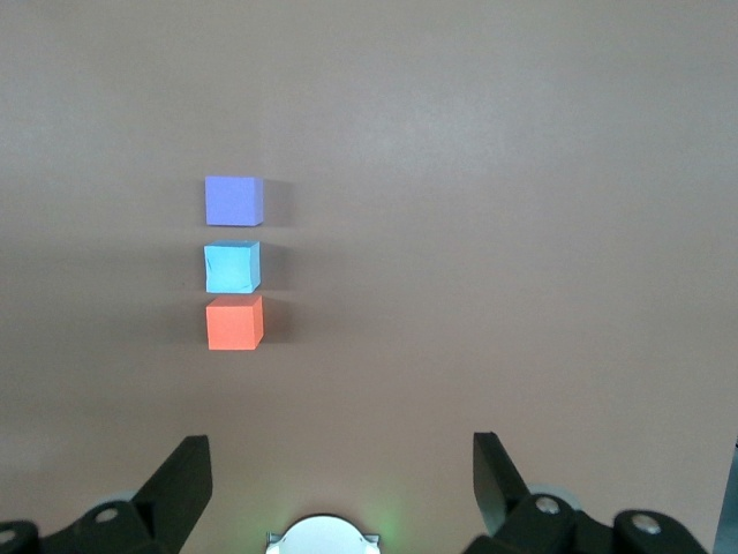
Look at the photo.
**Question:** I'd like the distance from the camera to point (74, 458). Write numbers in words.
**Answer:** Six hundred ninety-three millimetres.

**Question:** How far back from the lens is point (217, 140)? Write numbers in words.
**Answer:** Five hundred ninety-eight millimetres.

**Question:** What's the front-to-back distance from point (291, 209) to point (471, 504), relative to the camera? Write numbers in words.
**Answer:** One hundred thirteen millimetres.

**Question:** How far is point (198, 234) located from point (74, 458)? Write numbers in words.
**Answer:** Four hundred sixteen millimetres.

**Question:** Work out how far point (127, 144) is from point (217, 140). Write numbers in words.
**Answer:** One hundred twenty-one millimetres.

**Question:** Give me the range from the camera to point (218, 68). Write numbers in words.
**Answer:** Five hundred seventy-nine millimetres.

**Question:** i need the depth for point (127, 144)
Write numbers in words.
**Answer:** Five hundred ninety-five millimetres.

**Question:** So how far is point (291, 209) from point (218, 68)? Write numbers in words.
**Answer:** Two hundred three millimetres.

